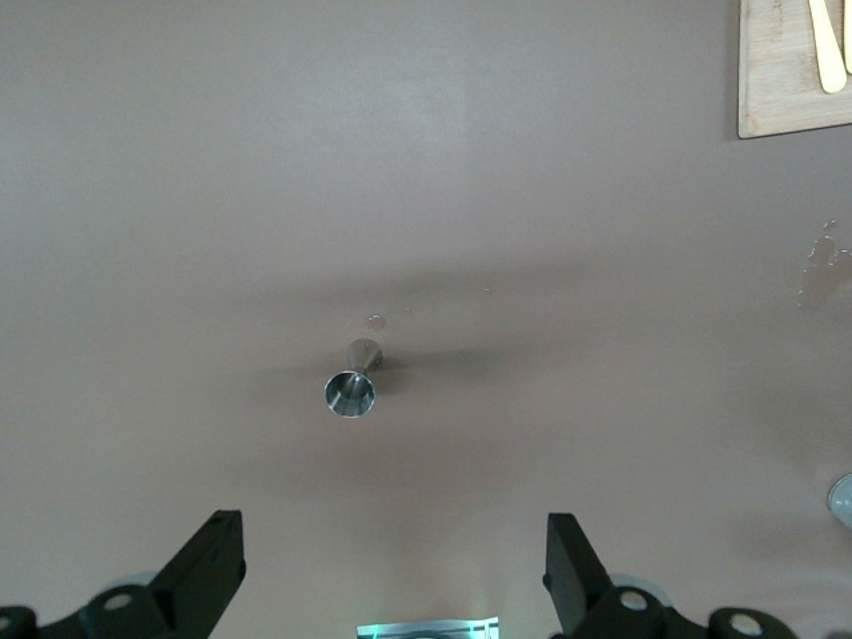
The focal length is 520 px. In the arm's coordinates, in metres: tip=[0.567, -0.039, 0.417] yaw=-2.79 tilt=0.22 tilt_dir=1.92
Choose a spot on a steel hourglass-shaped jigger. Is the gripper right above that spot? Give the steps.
Steel hourglass-shaped jigger: at (350, 393)
Where the gripper would land: (419, 265)
Offset right in the picture ≈ -0.073 m
Offset up in the picture ≈ -0.118 m
Picture right, in the arm's axes = (cos(yaw), sin(yaw)) = (cos(-2.79), sin(-2.79)) = (-0.939, -0.344)
Picture up, in the arm's axes = (-sin(yaw), cos(yaw)) = (0.344, -0.939)
Move = offset right × picture right + offset up × picture up = -0.073 × (-0.939, -0.344) + (-0.118) × (0.344, -0.939) = (0.028, 0.136) m
Target = tip + move = (0.567, -0.039) + (0.028, 0.136) = (0.595, 0.097) m
Distance to move = √(0.028² + 0.136²) = 0.139 m
Lined up (within 0.02 m)? 0.139 ≥ 0.02, so no
